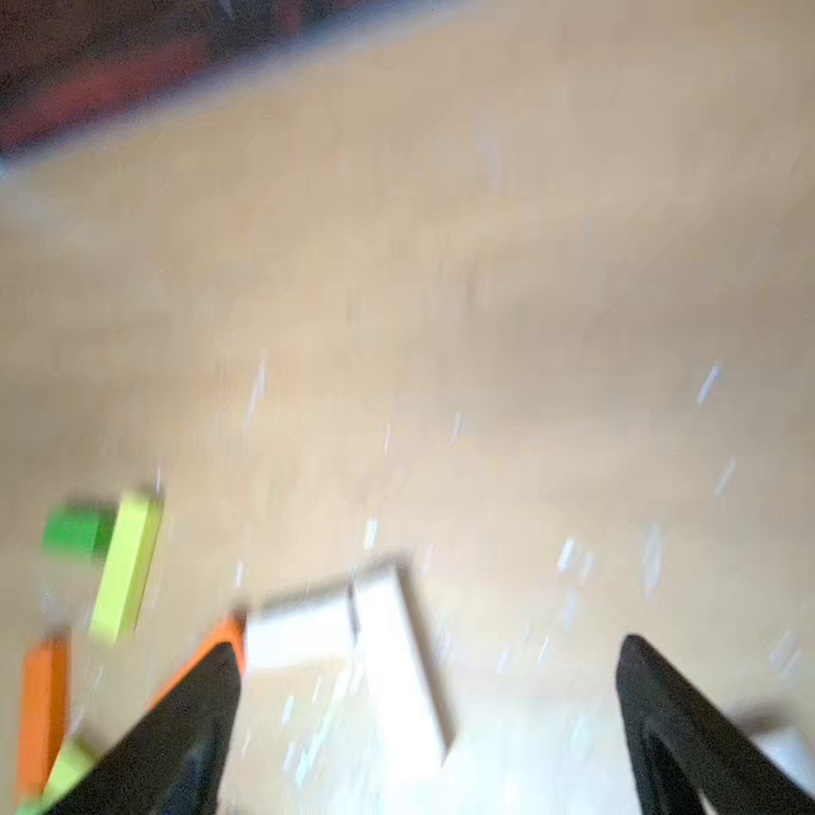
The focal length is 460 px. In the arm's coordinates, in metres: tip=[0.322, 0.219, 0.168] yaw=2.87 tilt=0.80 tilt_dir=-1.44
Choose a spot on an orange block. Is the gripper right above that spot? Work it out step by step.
Orange block: at (45, 672)
Spot straight below the gripper: (529, 587)
Gap right in the picture: about -0.348 m
Gap up in the picture: about -0.070 m
Picture right, in the arm's axes = (cos(yaw), sin(yaw)) = (cos(2.87), sin(2.87)) = (-0.963, 0.268)
Picture up, in the arm's axes = (-sin(yaw), cos(yaw)) = (-0.268, -0.963)
Move = gap right * picture right + gap up * picture up = -0.348 * (-0.963, 0.268) + (-0.070) * (-0.268, -0.963) = (0.354, -0.026) m
Target = tip + move = (0.322, 0.219) + (0.354, -0.026) = (0.676, 0.193) m
Distance to move = sqrt(0.354^2 + (-0.026)^2) = 0.355 m
Lined up (within 0.02 m)? 0.355 >= 0.02, so no
